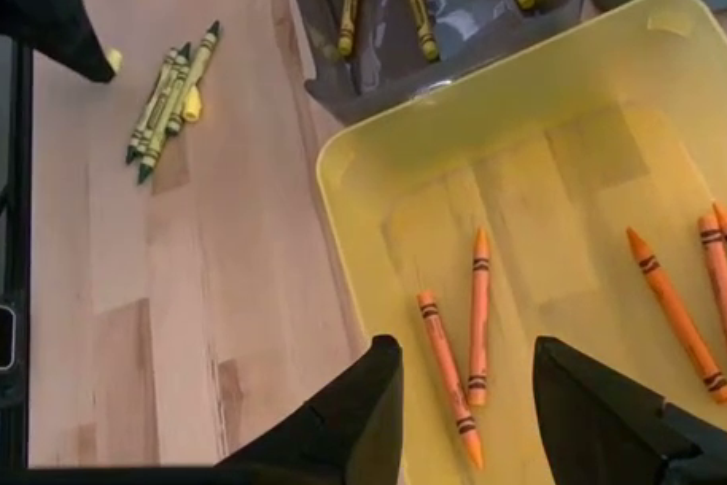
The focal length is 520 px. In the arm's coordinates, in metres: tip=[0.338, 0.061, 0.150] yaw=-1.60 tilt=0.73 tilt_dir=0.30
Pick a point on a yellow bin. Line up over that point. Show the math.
Yellow bin: at (346, 207)
Spot straight below the gripper: (538, 406)
Gap right in the image ≈ -0.086 m
Gap up in the image ≈ 0.096 m
Image right, in the arm's axes = (cos(yaw), sin(yaw)) = (cos(-1.60), sin(-1.60)) = (-0.029, -1.000)
Image up, in the arm's axes = (-sin(yaw), cos(yaw)) = (1.000, -0.029)
Move = gap right × image right + gap up × image up = -0.086 × (-0.029, -1.000) + 0.096 × (1.000, -0.029) = (0.098, 0.083) m
Target = tip + move = (0.338, 0.061) + (0.098, 0.083) = (0.436, 0.144) m
Length of the move = √(0.098² + 0.083²) = 0.128 m
Already lined up (within 0.02 m)? 0.128 ≥ 0.02, so no
